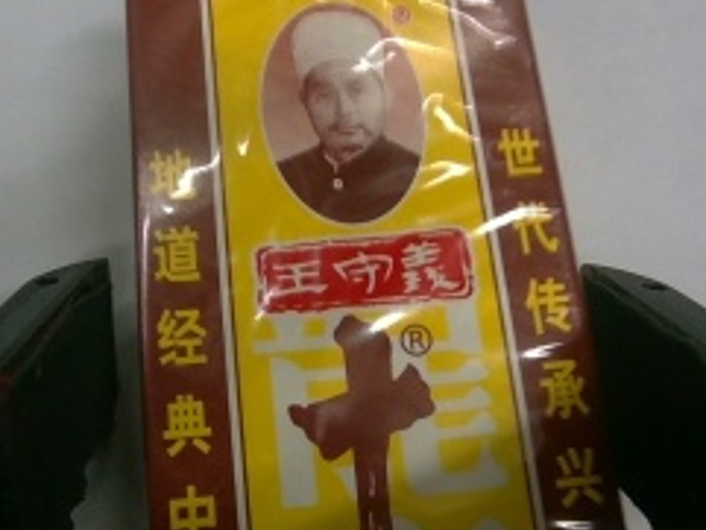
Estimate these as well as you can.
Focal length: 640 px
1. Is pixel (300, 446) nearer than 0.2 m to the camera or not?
yes
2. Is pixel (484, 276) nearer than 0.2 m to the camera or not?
yes
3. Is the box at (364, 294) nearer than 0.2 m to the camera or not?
yes
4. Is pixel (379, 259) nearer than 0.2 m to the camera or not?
yes
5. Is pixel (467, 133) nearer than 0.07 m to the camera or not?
no
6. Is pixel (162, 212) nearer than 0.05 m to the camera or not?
no
